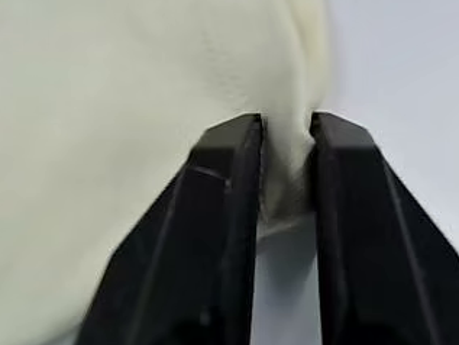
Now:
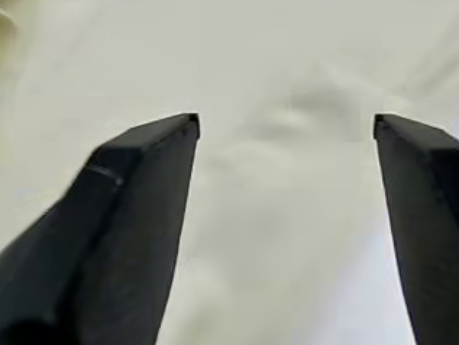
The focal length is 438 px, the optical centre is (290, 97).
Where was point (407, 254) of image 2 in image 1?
on the gripper
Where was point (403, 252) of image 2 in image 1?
on the gripper
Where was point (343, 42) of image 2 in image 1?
out of view
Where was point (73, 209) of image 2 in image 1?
on the gripper
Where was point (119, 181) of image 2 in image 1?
on the gripper
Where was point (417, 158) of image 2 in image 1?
on the gripper
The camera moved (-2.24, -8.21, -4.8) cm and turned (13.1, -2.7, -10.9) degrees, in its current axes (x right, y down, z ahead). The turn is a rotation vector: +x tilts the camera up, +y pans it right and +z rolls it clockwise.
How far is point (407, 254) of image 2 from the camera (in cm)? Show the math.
Match in image 1: it moves with the camera, so can't triangulate
Depth ≈ 7.9 cm
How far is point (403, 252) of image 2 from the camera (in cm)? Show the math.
Match in image 1: it moves with the camera, so can't triangulate
Depth ≈ 8.1 cm
